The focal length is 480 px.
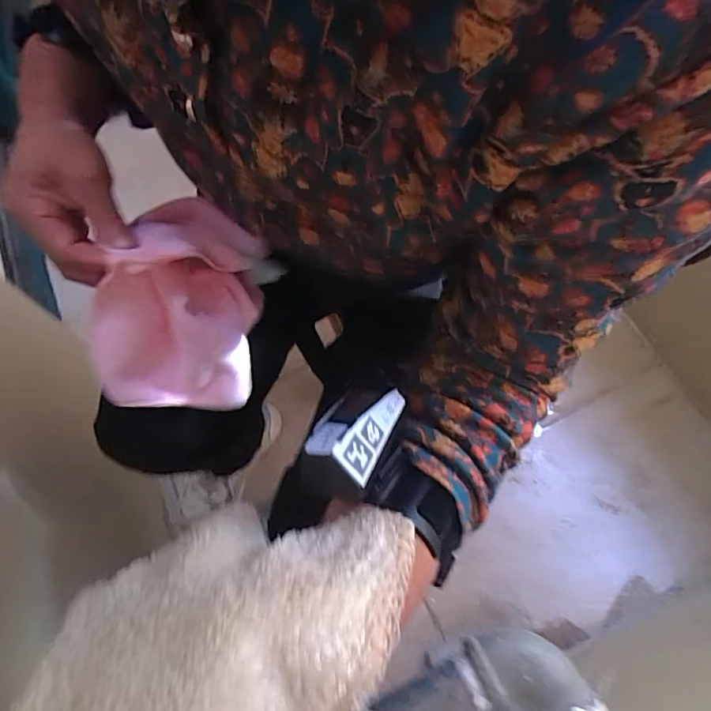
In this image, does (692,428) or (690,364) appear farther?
(690,364)

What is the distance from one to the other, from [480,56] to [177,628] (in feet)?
0.666

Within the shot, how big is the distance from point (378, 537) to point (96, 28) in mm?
276

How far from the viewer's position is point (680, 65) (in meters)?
0.131

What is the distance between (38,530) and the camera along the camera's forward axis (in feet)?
1.545

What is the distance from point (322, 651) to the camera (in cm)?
15.8

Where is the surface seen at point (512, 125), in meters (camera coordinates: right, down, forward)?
(0.053, -0.078, 0.162)

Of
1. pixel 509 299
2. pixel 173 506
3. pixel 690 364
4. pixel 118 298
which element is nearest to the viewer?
pixel 509 299

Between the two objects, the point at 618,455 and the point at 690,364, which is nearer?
the point at 618,455

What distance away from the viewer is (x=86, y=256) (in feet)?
1.045

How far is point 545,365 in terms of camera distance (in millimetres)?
268

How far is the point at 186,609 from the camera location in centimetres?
16.0

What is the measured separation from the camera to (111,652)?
0.154m

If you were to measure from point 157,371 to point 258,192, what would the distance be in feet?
0.648

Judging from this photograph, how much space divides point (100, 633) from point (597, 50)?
24.1 centimetres

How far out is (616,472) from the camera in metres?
0.814

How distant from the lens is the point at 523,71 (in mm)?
160

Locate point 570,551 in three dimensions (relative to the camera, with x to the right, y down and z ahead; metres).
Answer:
(0.347, 0.316, 0.773)

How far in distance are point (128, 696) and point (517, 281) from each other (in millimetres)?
211

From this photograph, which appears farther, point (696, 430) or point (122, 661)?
point (696, 430)

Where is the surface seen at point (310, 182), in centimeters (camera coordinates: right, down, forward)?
(-1.9, -7.4, 20.6)

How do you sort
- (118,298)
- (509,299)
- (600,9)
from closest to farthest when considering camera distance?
(600,9), (509,299), (118,298)

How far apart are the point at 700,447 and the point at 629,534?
21.2cm
